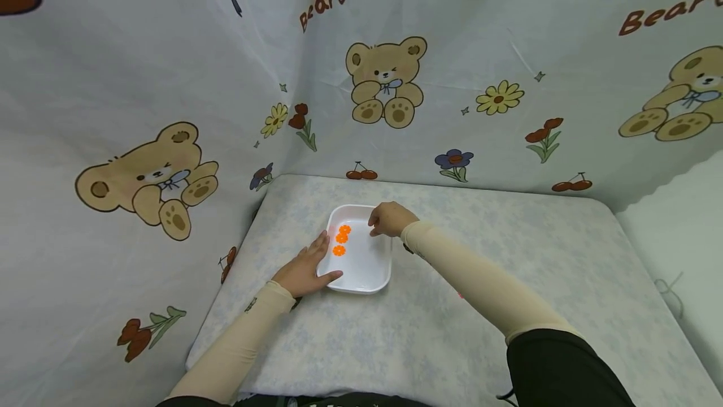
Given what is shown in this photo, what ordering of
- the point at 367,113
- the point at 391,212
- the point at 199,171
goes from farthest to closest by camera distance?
the point at 367,113 → the point at 391,212 → the point at 199,171

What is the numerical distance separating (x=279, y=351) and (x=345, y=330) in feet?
0.457

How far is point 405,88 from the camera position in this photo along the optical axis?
59.1cm

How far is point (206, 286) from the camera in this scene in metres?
0.562

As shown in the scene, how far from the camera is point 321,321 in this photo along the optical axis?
0.571m

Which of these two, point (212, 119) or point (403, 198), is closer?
point (212, 119)

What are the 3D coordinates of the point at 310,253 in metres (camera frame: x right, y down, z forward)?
(-0.107, 0.123, 0.590)

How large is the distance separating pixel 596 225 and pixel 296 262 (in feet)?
2.615

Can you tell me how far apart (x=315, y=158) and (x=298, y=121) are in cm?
12.7

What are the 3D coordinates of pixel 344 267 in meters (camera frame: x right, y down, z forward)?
(-0.032, 0.169, 0.632)

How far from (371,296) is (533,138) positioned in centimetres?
57.5

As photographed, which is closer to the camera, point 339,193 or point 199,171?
point 199,171

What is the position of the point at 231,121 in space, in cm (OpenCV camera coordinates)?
(-21.0, -15.0, 43.9)

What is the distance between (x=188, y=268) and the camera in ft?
1.598

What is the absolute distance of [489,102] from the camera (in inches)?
22.17

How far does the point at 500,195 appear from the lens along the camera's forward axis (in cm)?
80.0

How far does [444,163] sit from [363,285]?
0.426 m

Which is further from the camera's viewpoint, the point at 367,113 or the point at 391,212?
the point at 367,113

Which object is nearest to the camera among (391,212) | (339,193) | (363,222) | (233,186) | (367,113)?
(391,212)

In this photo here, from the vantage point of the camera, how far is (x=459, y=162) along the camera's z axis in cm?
73.6

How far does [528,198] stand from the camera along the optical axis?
0.797 metres

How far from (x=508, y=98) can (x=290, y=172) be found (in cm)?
63.3

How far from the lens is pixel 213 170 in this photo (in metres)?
0.487
